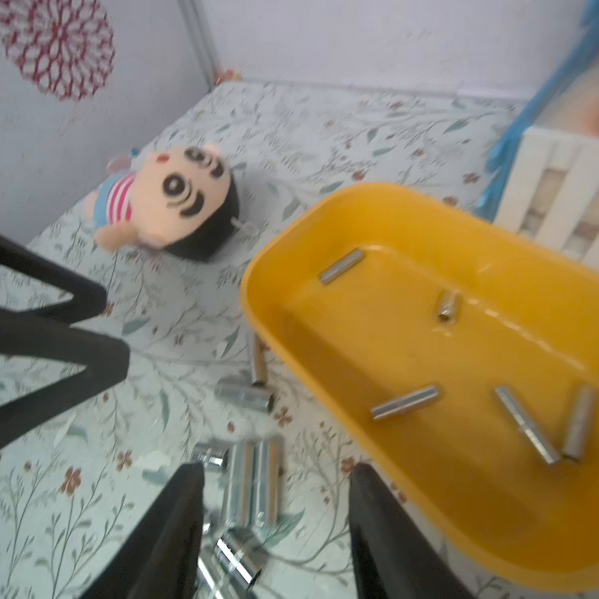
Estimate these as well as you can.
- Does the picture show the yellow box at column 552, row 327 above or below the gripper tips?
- Above
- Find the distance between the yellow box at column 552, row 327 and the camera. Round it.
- 23 centimetres
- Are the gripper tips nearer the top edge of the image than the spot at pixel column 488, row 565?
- Yes
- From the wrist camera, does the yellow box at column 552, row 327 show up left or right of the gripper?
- Right
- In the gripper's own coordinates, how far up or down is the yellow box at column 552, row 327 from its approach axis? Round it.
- Down by 3 centimetres
